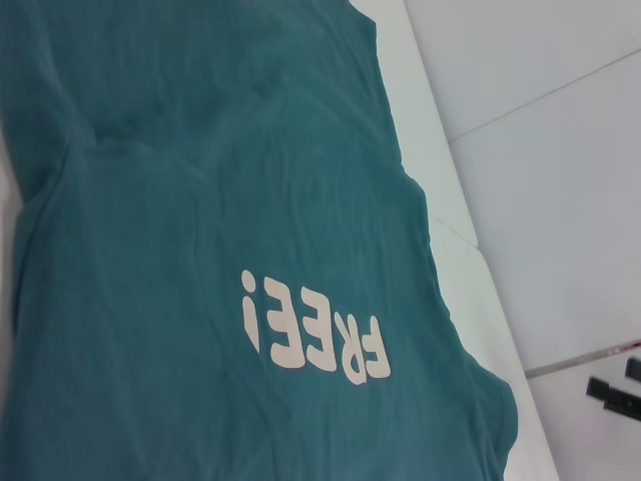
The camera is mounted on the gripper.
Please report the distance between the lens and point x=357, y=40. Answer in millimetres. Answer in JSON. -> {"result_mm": 717}
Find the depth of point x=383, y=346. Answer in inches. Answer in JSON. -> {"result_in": 18.3}
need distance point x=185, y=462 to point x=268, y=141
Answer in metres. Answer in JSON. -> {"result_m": 0.244}
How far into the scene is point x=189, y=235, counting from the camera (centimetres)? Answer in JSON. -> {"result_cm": 30.3}
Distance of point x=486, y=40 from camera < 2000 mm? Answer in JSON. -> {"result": true}
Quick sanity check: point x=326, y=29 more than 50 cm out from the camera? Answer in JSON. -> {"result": true}
